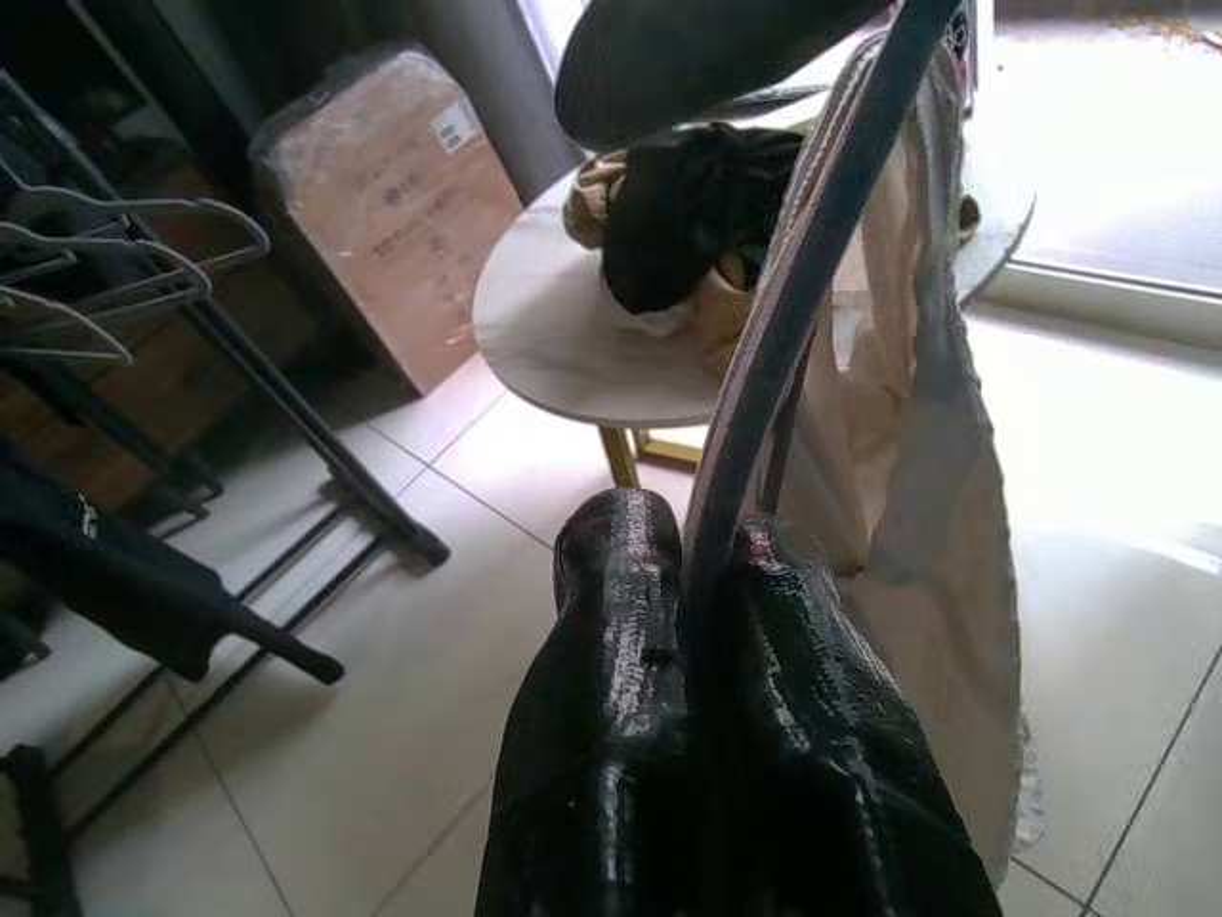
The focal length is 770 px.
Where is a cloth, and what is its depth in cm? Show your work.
Position in the image: (121, 577)
Endpoints: (122, 640), (176, 550)
Size in the image = sqrt((176 - 122)^2 + (640 - 550)^2) = 105 px
Real size: about 11.9 cm
Distance from the camera = focal length * real size / size in the image = 770 * 11.9 / 105 = 87.3 cm
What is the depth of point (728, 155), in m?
0.64
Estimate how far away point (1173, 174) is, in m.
1.06
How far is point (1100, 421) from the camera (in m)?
0.98
